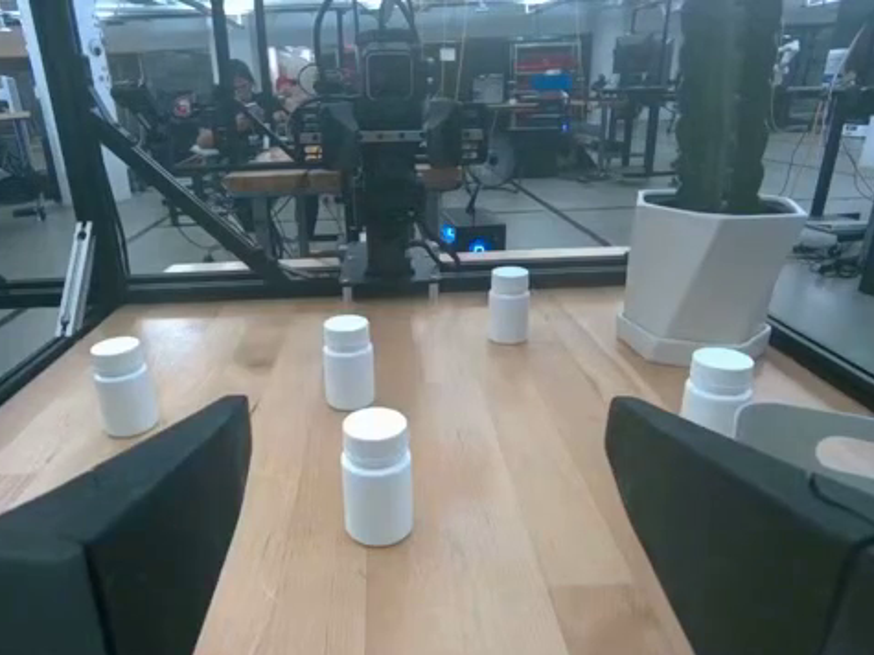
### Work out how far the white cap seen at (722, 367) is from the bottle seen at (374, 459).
My estimate is 9.3 inches.

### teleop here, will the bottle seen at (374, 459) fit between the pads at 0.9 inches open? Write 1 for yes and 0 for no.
0

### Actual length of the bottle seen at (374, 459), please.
Around 3.0 inches, longest side.

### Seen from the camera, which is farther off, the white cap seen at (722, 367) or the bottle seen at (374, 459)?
The white cap lies farther out.

